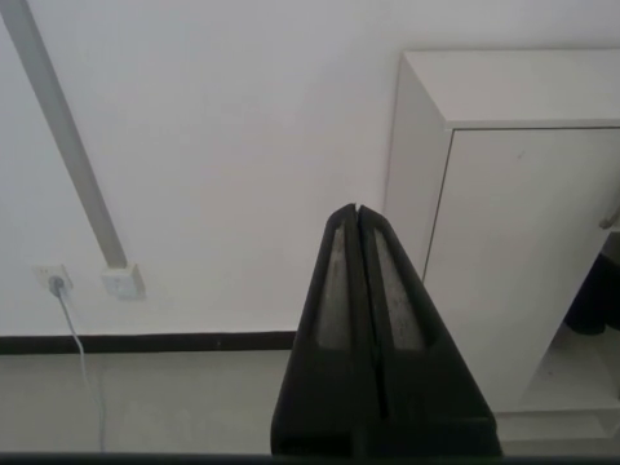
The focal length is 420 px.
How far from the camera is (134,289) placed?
0.91m

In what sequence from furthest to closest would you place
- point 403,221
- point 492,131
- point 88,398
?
point 88,398 → point 403,221 → point 492,131

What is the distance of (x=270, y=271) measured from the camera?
0.91 metres

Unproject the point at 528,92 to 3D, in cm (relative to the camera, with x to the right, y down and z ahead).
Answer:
(24.7, -15.8, 46.8)

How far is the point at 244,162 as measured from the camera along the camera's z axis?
744 millimetres

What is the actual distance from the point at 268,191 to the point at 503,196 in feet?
1.42

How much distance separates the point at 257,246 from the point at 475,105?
53.4 cm

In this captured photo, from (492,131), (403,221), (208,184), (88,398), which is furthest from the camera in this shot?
(88,398)

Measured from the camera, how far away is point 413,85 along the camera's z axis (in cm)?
54.8

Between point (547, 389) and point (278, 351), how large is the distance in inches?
23.83

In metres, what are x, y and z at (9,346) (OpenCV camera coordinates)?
(-0.733, 0.279, 1.039)

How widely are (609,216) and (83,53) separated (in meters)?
0.75

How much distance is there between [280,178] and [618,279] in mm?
657

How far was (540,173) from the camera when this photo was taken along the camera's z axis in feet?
1.49

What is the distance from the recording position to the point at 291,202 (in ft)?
2.62

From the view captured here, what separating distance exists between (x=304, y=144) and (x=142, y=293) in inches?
20.06

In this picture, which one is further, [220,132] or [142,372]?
[142,372]

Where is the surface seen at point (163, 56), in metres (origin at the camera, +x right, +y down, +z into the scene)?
(-0.218, -0.262, 0.636)

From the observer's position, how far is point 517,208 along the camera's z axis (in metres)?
0.48

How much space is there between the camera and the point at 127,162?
0.74 m

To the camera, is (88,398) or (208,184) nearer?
(208,184)

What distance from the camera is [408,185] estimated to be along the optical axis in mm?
597

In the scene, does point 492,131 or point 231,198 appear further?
point 231,198
